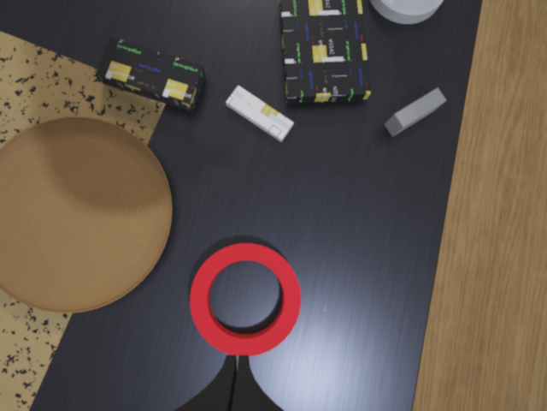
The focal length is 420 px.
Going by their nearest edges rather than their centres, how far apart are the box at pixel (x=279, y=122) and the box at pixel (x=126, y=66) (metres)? 0.032
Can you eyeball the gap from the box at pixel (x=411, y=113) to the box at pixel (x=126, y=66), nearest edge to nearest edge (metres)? 0.205
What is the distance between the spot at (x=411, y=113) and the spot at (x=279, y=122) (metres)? 0.138
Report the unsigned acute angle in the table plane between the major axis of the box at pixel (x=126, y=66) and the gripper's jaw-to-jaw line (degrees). 17
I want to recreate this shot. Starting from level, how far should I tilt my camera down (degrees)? 82
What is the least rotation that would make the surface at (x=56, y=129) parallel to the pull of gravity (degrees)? 65
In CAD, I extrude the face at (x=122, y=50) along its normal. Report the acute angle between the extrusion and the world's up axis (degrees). 0
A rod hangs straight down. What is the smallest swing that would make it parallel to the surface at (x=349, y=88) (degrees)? 90
